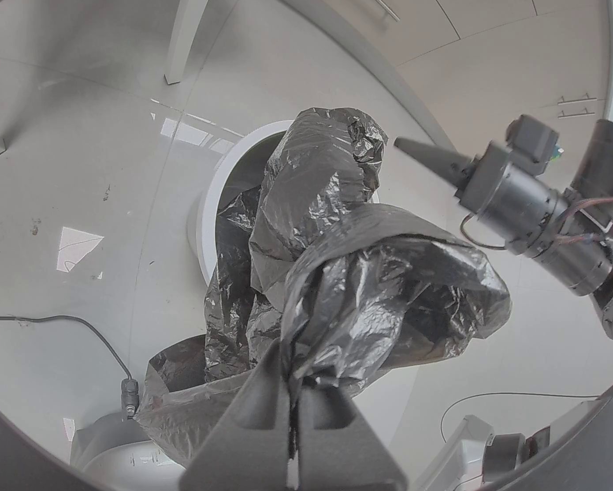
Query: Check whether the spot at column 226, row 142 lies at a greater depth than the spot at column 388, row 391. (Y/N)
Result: N.
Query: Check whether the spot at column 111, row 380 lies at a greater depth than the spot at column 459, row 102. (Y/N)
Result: N.
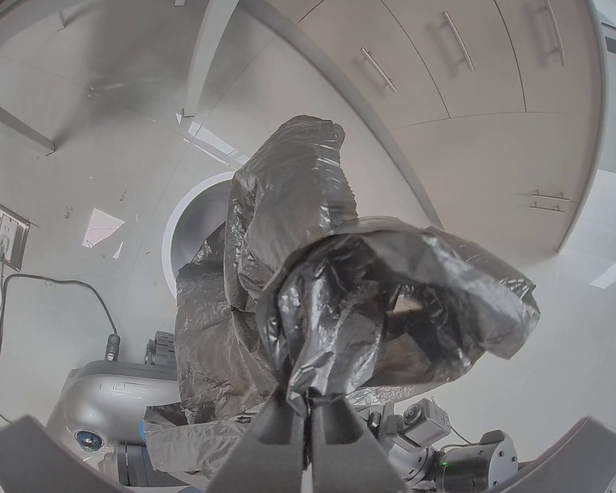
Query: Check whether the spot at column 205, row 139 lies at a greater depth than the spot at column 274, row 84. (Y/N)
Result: N.
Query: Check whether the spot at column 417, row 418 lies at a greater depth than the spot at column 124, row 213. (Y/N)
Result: N.
